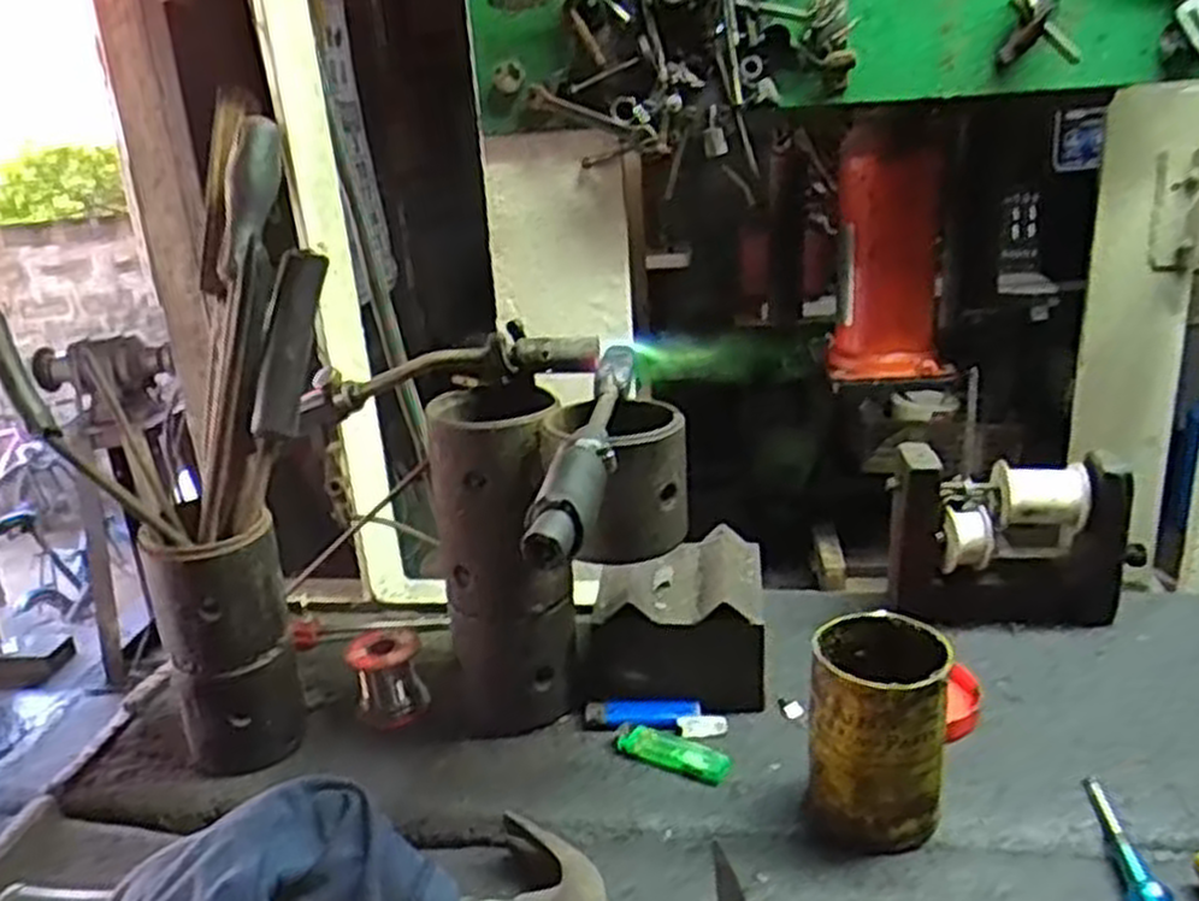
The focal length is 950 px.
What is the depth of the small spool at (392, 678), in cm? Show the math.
Opposite edges: (378, 629), (396, 728)
True span: about 7.6 cm
Span in pixels = sqrt((396 - 378)^2 + (728 - 629)^2) = 101 px
Depth = focal length * true span / span in pixels = 950 * 7.6 / 101 = 71.5 cm
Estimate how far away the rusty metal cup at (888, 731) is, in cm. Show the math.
Opposite edges: (885, 610), (872, 852)
True span: about 14.1 cm
Span in pixels = sqrt((885 - 872)^2 + (852 - 610)^2) = 242 px
Depth = focal length * true span / span in pixels = 950 * 14.1 / 242 = 55.4 cm
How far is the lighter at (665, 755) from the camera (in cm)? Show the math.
Opposite edges: (619, 734), (729, 773)
True span: about 7.6 cm
Span in pixels = sqrt((729 - 619)^2 + (773 - 734)^2) = 117 px
Depth = focal length * true span / span in pixels = 950 * 7.6 / 117 = 61.7 cm
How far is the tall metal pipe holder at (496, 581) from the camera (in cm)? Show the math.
Opposite edges: (489, 384), (519, 733)
True span: about 24.2 cm
Span in pixels = sqrt((519 - 489)^2 + (733 - 384)^2) = 350 px
Depth = focal length * true span / span in pixels = 950 * 24.2 / 350 = 65.7 cm
